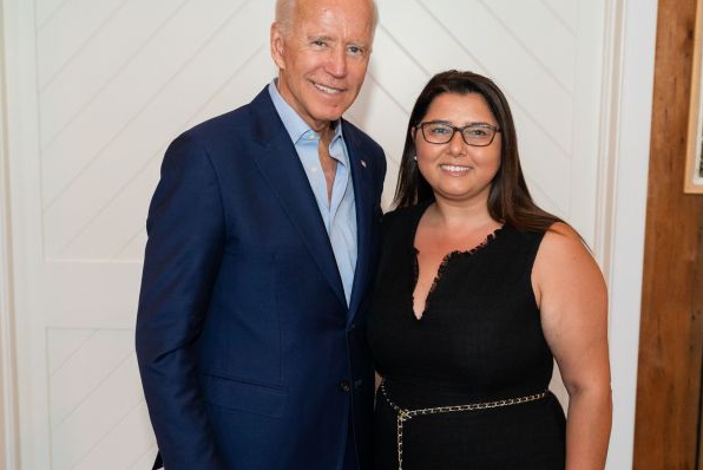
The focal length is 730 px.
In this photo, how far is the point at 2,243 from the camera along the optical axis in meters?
2.37

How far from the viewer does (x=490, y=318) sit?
138 centimetres

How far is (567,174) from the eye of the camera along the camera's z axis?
2319 millimetres

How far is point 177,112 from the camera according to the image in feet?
7.81

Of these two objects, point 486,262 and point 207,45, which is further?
point 207,45

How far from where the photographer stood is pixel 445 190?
4.81 ft

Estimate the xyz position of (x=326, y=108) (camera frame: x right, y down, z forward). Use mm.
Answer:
(-50, -253, 1468)

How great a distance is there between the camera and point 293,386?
1.41 meters

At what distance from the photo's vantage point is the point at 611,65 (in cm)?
221

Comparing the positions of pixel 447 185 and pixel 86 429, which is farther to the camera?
pixel 86 429

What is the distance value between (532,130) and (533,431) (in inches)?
45.8

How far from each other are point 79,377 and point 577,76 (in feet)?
6.28

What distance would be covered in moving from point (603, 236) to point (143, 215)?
147 centimetres

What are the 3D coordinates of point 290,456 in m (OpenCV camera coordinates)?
(-0.12, 0.43, 1.44)

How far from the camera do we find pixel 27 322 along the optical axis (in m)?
2.49

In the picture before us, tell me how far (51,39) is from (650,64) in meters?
1.85

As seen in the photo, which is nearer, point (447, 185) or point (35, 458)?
point (447, 185)

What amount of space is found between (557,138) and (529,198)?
0.87 meters

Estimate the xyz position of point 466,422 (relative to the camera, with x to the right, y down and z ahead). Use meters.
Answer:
(0.22, 0.36, 1.41)

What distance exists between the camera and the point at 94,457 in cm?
255

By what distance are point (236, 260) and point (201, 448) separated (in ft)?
1.14
